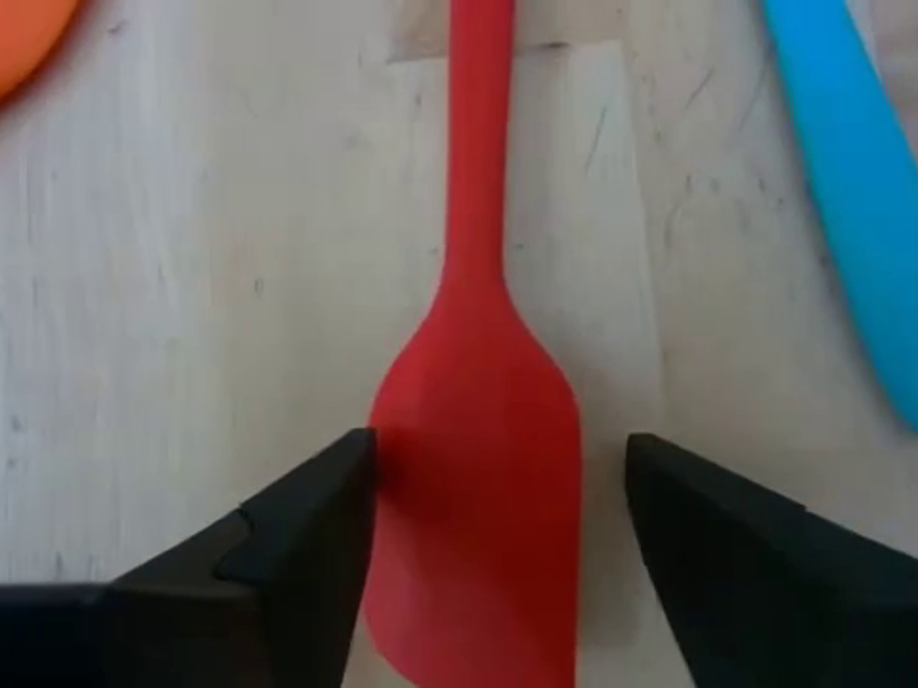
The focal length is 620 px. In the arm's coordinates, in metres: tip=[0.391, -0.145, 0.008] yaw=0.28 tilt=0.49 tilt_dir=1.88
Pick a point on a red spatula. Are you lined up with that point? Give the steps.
Red spatula: at (471, 476)
Where the gripper would land: (504, 458)
Offset right in the image ~ -0.006 m
Offset up in the image ~ -0.003 m
Image right, in the arm's axes = (cos(yaw), sin(yaw)) = (cos(0.28), sin(0.28)) = (0.961, 0.276)
Image up, in the arm's axes = (-sin(yaw), cos(yaw)) = (-0.276, 0.961)
Move = offset right * image right + offset up * image up = -0.006 * (0.961, 0.276) + (-0.003) * (-0.276, 0.961) = (-0.005, -0.005) m
Target = tip + move = (0.391, -0.145) + (-0.005, -0.005) = (0.386, -0.150) m
Length of the move = sqrt((-0.005)**2 + (-0.005)**2) = 0.007 m
Lined up (within 0.02 m)? 0.007 < 0.02, so yes
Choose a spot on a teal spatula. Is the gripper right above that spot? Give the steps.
Teal spatula: at (874, 201)
Where the gripper would land: (504, 458)
Offset right in the image ~ 0.062 m
Offset up in the image ~ 0.042 m
Image right, in the arm's axes = (cos(yaw), sin(yaw)) = (cos(0.28), sin(0.28)) = (0.961, 0.276)
Image up, in the arm's axes = (-sin(yaw), cos(yaw)) = (-0.276, 0.961)
Move = offset right * image right + offset up * image up = 0.062 * (0.961, 0.276) + 0.042 * (-0.276, 0.961) = (0.048, 0.057) m
Target = tip + move = (0.391, -0.145) + (0.048, 0.057) = (0.439, -0.088) m
Length of the move = sqrt(0.048**2 + 0.057**2) = 0.075 m
Lined up (within 0.02 m)? 0.075 >= 0.02, so no
